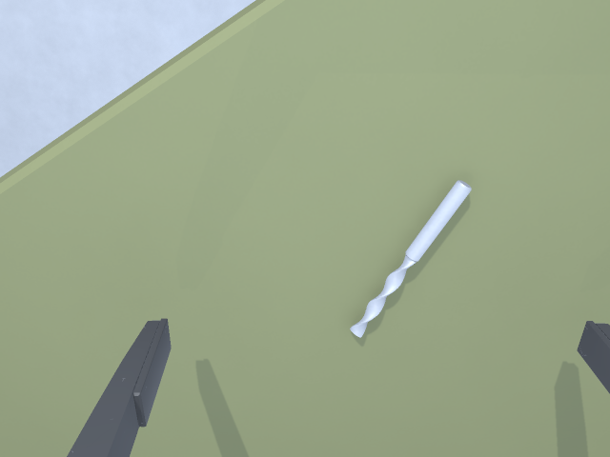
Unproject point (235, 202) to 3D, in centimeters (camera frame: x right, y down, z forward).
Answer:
(-1.7, -0.7, 12.8)

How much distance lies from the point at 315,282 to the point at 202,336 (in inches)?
1.50

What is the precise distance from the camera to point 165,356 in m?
0.125

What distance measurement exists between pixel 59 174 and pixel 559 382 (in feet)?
0.516

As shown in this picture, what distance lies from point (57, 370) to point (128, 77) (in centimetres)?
88.3

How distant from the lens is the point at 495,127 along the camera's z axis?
0.393 feet

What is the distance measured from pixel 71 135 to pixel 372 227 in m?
0.077

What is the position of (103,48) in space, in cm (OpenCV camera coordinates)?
(-36.4, -32.6, 90.9)

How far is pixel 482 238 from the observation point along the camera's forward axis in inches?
5.30

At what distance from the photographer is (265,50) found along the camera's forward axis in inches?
4.33

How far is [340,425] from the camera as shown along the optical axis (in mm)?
169

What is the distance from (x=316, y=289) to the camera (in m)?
0.142

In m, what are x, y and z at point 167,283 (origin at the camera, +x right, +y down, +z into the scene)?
(-0.038, 0.015, 0.139)

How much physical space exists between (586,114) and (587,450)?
123mm

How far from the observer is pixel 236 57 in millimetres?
110

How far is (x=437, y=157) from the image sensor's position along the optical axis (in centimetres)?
12.3

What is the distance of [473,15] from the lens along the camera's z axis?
0.108 metres
